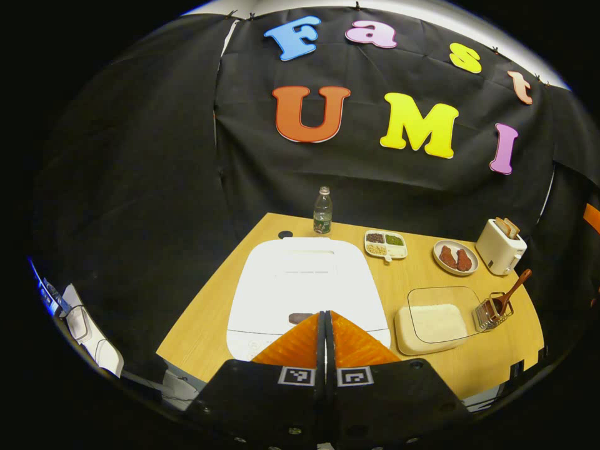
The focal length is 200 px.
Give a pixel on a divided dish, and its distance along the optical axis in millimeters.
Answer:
(385,244), 628 millimeters

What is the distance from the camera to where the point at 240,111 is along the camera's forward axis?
715mm

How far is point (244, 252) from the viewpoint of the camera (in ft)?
2.071

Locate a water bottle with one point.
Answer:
(322, 212)

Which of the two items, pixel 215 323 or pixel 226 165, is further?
pixel 226 165

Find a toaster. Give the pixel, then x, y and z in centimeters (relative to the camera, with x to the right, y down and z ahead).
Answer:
(499, 246), at (65.1, 8.2, 40.5)

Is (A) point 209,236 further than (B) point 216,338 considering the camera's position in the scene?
Yes

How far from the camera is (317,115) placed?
2.259 ft

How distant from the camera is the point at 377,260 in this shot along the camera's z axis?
57.0 centimetres

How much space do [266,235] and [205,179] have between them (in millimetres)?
421

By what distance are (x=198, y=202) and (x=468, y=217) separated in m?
1.223

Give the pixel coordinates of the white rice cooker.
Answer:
(305, 284)

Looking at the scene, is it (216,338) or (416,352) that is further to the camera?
(216,338)

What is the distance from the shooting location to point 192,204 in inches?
30.69

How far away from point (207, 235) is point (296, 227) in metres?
0.457

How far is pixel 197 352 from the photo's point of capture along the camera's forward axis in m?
0.309

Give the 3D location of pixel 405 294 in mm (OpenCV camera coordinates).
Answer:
(268, 210, 439)

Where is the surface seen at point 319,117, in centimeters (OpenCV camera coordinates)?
(5.9, -49.0, 69.1)

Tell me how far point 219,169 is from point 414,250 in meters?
0.908

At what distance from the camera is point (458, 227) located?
710 mm

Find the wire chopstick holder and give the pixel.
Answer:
(491, 312)

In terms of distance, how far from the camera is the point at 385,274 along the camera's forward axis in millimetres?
514
